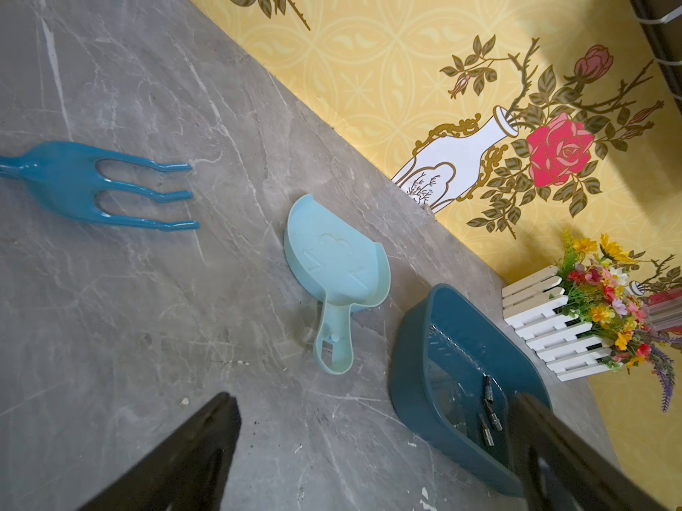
<question>Is the gripper going to be short of the dark teal storage box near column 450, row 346 even after moving 110 millimeters in the direction it points? (yes/no)</question>
<answer>Yes</answer>
<question>What's the remaining forward stroke to the light blue dustpan in mm? Number only.</question>
<answer>242</answer>
<question>Do we move right or left to line up with the dark teal storage box?</question>
<answer>right</answer>
<question>Am I to the right of the light blue dustpan, meaning I should slide left? (yes/no)</question>
<answer>Yes</answer>
